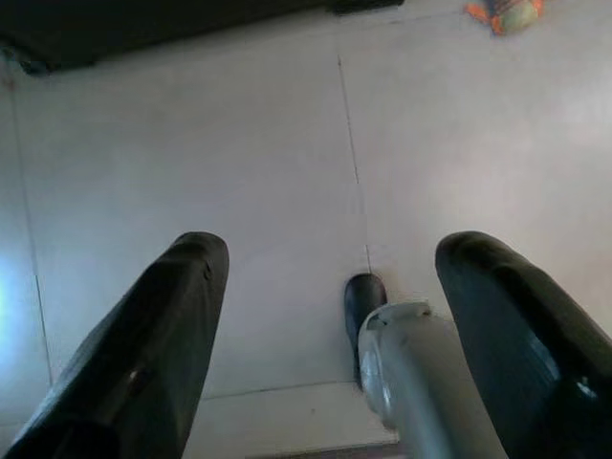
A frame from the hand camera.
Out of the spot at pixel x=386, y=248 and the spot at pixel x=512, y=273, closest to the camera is the spot at pixel x=512, y=273.
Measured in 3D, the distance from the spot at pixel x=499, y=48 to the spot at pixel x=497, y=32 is 2.5 cm.
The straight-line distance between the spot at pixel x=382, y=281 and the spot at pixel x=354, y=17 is 43.7 cm.
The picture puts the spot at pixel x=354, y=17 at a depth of 64.0 cm.
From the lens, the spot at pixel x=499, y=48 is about 61.9 cm away.
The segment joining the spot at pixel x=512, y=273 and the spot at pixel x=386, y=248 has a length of 56.9 cm.
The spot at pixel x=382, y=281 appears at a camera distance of 63.9 cm.
